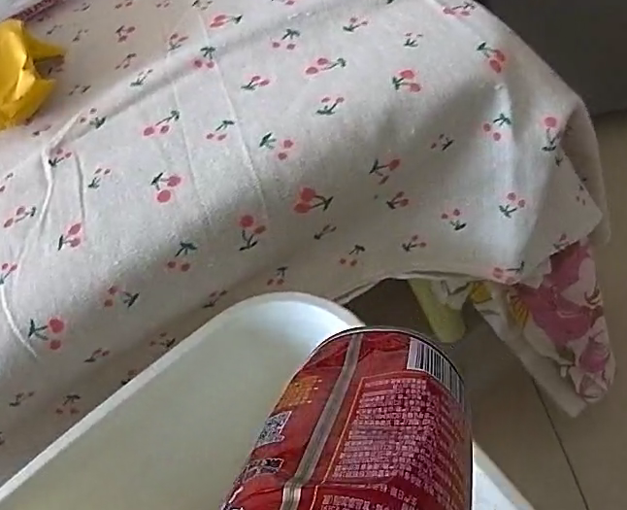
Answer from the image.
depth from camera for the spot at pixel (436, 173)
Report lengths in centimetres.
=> Roughly 27.5 cm from the viewpoint.
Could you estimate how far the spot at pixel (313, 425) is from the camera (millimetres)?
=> Estimated at 114 mm.
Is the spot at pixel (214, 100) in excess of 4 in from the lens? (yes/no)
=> yes
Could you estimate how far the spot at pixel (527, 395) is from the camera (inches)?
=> Around 18.9 in.
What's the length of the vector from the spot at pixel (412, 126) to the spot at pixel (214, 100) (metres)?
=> The distance is about 0.090 m.
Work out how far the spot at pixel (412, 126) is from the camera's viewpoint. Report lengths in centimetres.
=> 24.8 cm, roughly.
